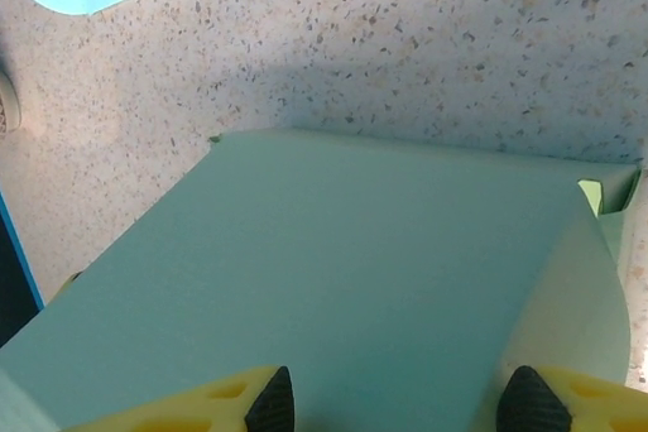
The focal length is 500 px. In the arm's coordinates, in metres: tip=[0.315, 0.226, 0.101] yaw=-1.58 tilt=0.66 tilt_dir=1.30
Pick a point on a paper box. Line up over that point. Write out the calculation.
Paper box: pixel (403, 272)
Where the gripper would land: (405, 390)
Offset right in the picture ≈ -0.015 m
Offset up in the picture ≈ 0.013 m
Picture right, in the arm's axes = (cos(yaw), sin(yaw)) = (cos(-1.58), sin(-1.58)) = (-0.009, -1.000)
Picture up, in the arm's axes = (-sin(yaw), cos(yaw)) = (1.000, -0.009)
Move = offset right × picture right + offset up × picture up = -0.015 × (-0.009, -1.000) + 0.013 × (1.000, -0.009) = (0.013, 0.015) m
Target = tip + move = (0.315, 0.226) + (0.013, 0.015) = (0.328, 0.241) m
Length of the move = √(0.013² + 0.015²) = 0.01985 m
Lined up before the move (within 0.02 m)? 0.01985 < 0.02, so yes
